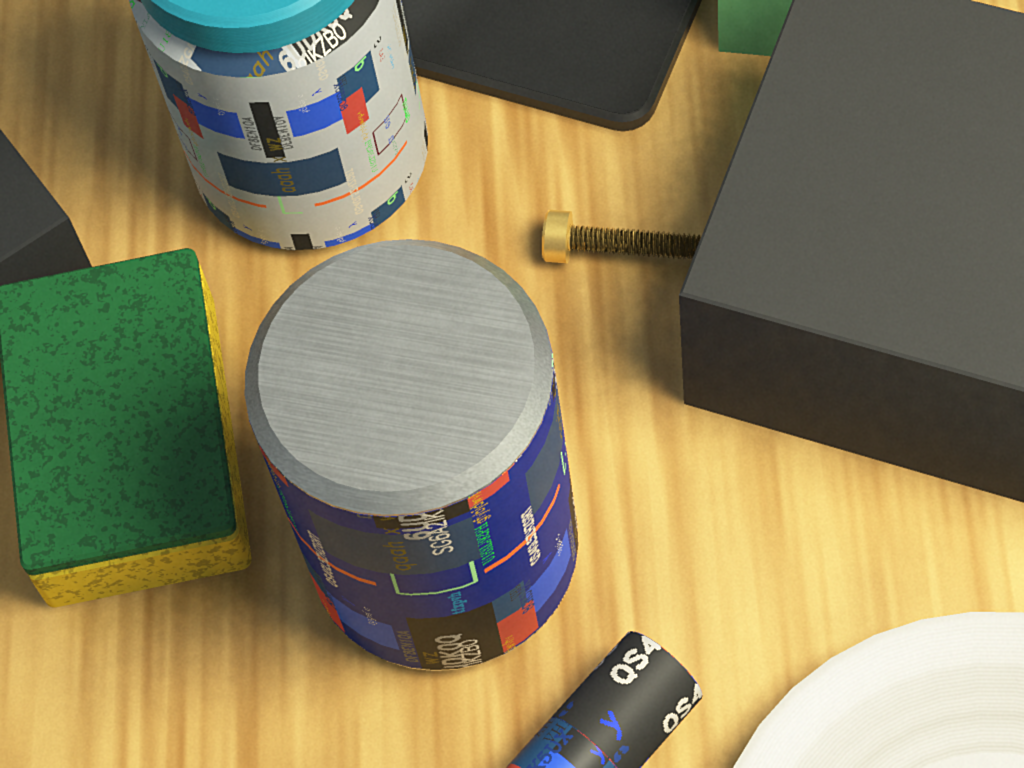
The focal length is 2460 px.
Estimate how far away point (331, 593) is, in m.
0.638
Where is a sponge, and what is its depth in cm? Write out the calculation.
Location: (120, 429)
Edges: (93, 267), (140, 589)
Apparent span = √((140 - 93)² + (589 - 267)²) = 325 px
Real span ≈ 9.3 cm
Distance from the camera = focal length × real span / apparent span = 2460 × 9.3 / 325 = 70.4 cm
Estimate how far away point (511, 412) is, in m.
0.575
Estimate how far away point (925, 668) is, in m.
0.637
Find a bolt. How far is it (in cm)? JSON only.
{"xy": [609, 240], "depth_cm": 71.0}
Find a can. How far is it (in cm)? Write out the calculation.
Location: (418, 450)
Edges: (284, 509), (558, 400)
Apparent span = √((558 - 284)² + (509 - 400)²) = 295 px
Real span ≈ 7.2 cm
Distance from the camera = focal length × real span / apparent span = 2460 × 7.2 / 295 = 60.0 cm
